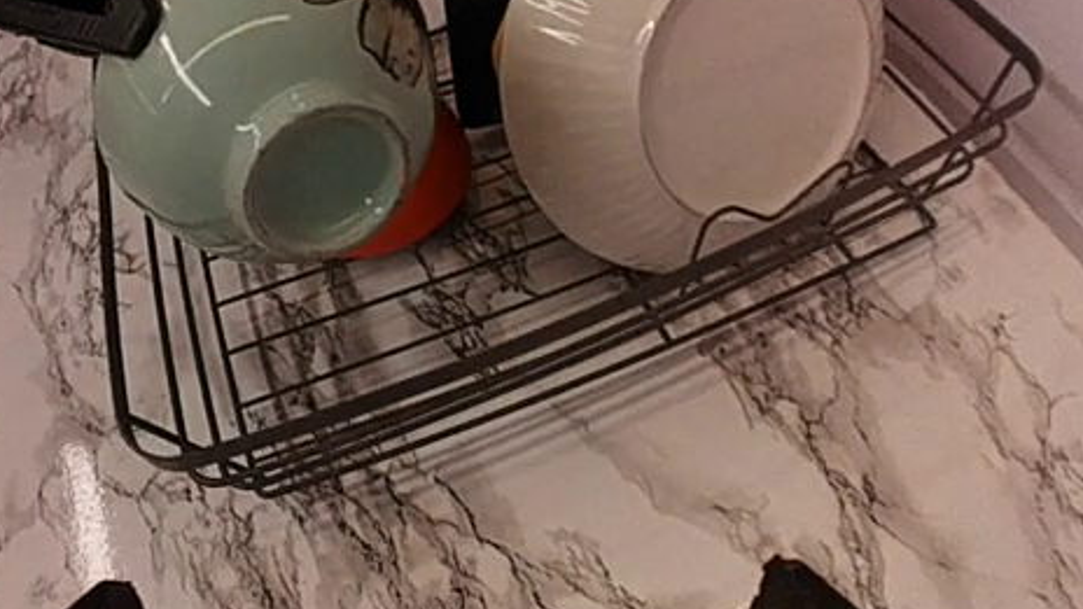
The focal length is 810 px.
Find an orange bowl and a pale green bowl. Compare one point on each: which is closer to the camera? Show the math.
Orange bowl: pixel (439, 201), depth ≈ 39.8 cm
Pale green bowl: pixel (269, 122), depth ≈ 21.0 cm
Comparison: 21.0 < 39.8
Closer to the camera: pale green bowl
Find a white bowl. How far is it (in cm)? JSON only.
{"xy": [694, 52], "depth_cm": 29.3}
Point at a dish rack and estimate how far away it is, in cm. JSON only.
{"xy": [269, 379], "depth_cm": 38.4}
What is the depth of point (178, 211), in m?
0.234
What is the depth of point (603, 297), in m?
0.384
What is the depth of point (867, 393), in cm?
32.8
